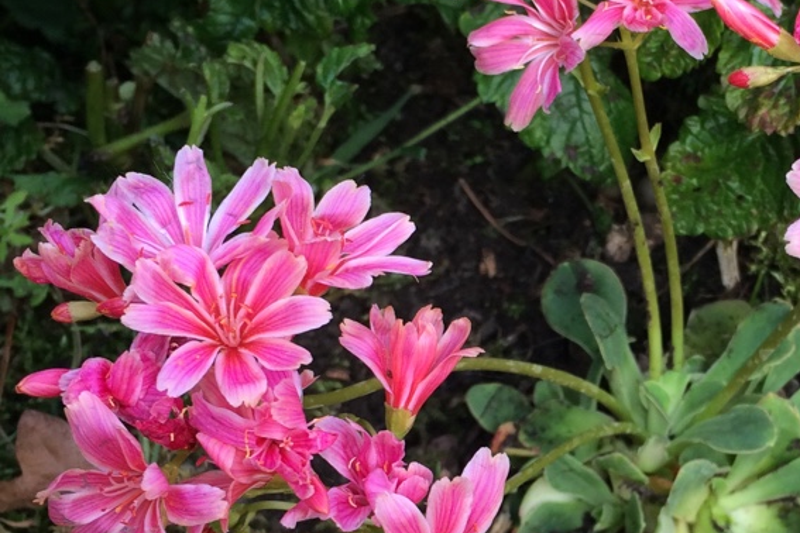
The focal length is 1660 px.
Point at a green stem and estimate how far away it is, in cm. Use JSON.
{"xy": [661, 203], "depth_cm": 27.8}
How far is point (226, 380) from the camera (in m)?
0.23
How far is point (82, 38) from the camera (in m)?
0.35
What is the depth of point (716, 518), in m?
0.31
